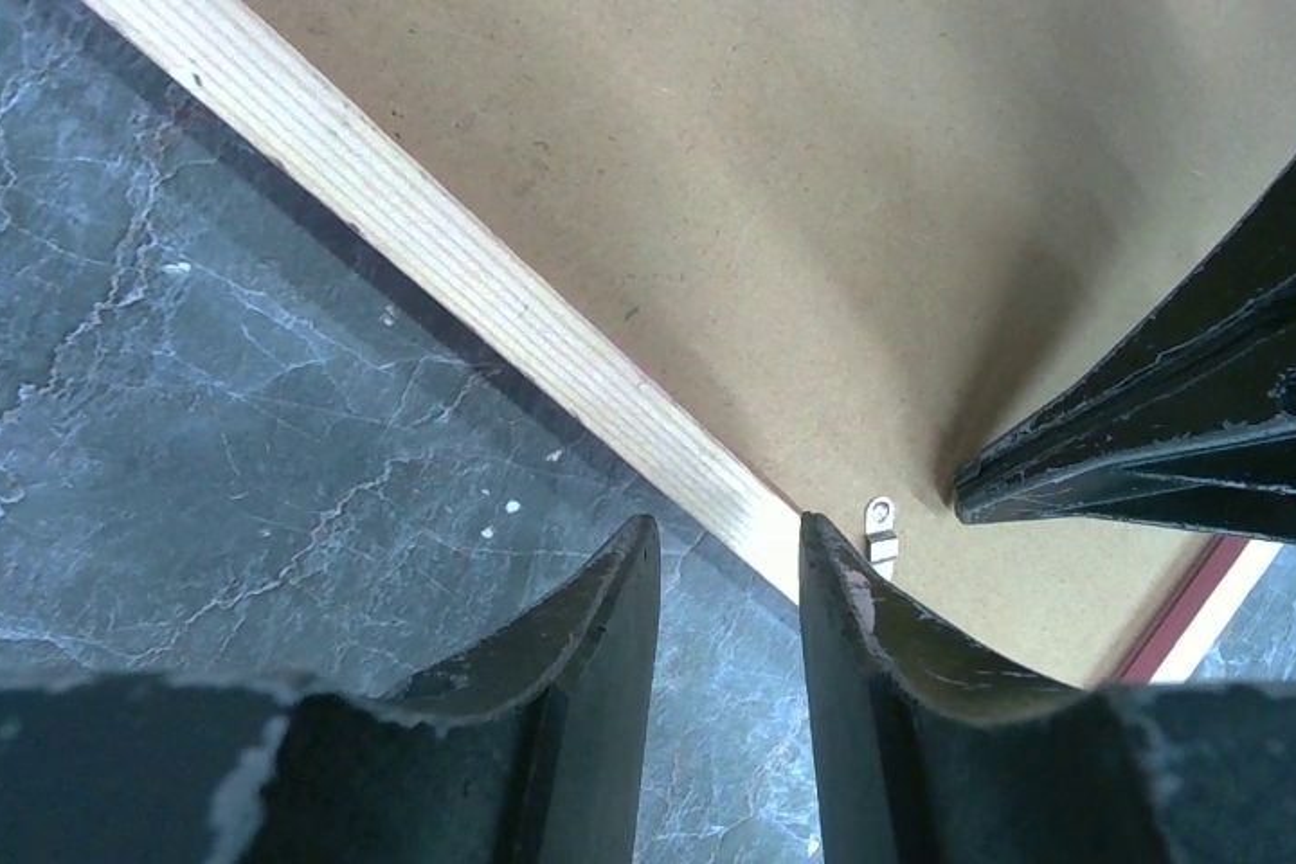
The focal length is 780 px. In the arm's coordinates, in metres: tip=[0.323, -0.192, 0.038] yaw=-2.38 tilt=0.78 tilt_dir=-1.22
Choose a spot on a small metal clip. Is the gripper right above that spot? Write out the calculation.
Small metal clip: pixel (879, 508)
Going straight down, the gripper lands at: (703, 514)
Error right in the picture ≈ 0.049 m
Error up in the picture ≈ -0.007 m
Picture right, in the arm's axes = (cos(yaw), sin(yaw)) = (cos(-2.38), sin(-2.38)) = (-0.724, -0.690)
Picture up, in the arm's axes = (-sin(yaw), cos(yaw)) = (0.690, -0.724)
Move = error right · picture right + error up · picture up = 0.049 · (-0.724, -0.690) + (-0.007) · (0.690, -0.724) = (-0.040, -0.029) m
Target = tip + move = (0.323, -0.192) + (-0.040, -0.029) = (0.283, -0.221) m
Length of the move = √((-0.040)² + (-0.029)²) = 0.049 m
Lined up (within 0.02 m)? 0.049 ≥ 0.02, so no
